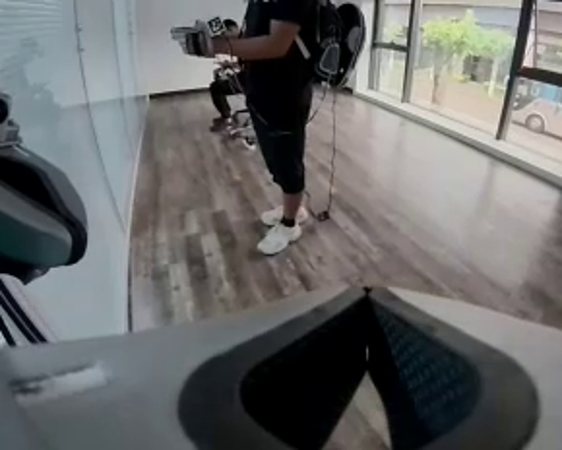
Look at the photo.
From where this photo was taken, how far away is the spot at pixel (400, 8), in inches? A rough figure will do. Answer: ~125 inches
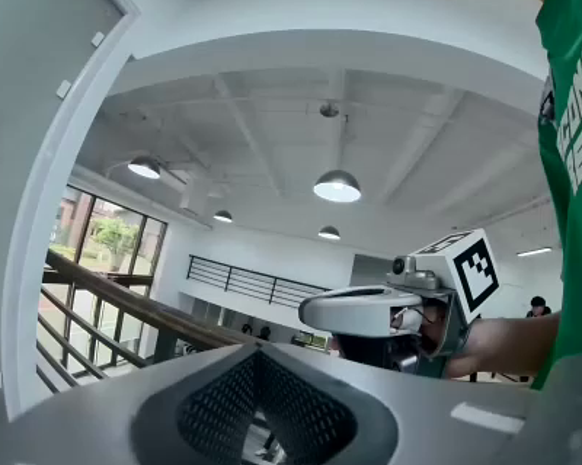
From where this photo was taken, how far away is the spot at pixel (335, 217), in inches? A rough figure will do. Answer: ~233 inches
